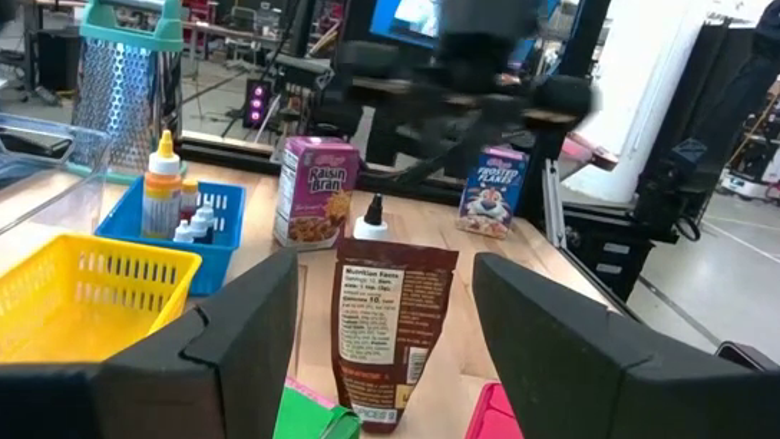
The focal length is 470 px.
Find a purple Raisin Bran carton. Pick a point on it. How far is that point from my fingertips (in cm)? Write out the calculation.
Where the fingertips would meet: pixel (388, 269), depth ≈ 11.0 cm
Purple Raisin Bran carton: pixel (320, 164), depth ≈ 53.0 cm
Ahead = object depth - fingertip depth = 53.0 - 11.0 = 42.0 cm
Right of the fingertips ≈ -3.8 cm
Down from the fingertips ≈ -4.6 cm
Straight-line distance = sqrt(ahead^2 + right^2 + down^2) = sqrt(42.0^2 + (-3.8)^2 + (-4.6)^2) = 42.4 cm
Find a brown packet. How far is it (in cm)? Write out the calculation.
Position in the image: (393, 277)
Edge pixels: (331, 331), (433, 344)
Apparent span = sqrt((433 - 331)^2 + (344 - 331)^2) = 103 px
True span ≈ 6.7 cm
Depth = focal length * true span / apparent span = 470 * 6.7 / 103 = 30.6 cm
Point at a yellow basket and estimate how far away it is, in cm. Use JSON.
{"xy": [93, 291], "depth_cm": 35.9}
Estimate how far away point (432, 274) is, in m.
0.289
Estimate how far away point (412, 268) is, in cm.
28.8
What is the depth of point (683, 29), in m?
2.705
